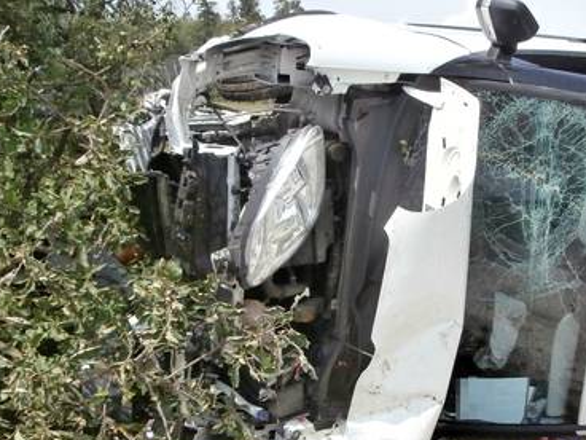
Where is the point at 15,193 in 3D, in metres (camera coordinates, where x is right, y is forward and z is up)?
(-1.01, 3.02, 0.09)

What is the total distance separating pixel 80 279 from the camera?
119 inches

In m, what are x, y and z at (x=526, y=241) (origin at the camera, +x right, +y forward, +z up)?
(1.04, 3.49, -0.09)

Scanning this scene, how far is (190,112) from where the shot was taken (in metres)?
3.70

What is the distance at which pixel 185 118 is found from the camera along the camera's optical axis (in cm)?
362

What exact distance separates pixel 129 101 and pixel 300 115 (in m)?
0.82

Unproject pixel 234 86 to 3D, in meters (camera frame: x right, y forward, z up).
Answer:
(-0.28, 3.96, 0.65)

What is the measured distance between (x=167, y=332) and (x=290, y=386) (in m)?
0.71

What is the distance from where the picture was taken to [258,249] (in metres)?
3.09

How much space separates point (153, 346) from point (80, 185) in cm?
64

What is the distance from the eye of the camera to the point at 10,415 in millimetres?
3498

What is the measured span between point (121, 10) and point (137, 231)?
108 centimetres

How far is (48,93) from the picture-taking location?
329 centimetres

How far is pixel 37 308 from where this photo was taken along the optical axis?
3.09 m

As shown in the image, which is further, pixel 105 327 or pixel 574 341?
pixel 574 341

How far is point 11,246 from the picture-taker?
9.93 feet

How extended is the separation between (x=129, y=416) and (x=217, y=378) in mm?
393

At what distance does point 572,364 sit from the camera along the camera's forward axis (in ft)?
11.7

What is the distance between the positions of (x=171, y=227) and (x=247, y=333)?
0.91 m
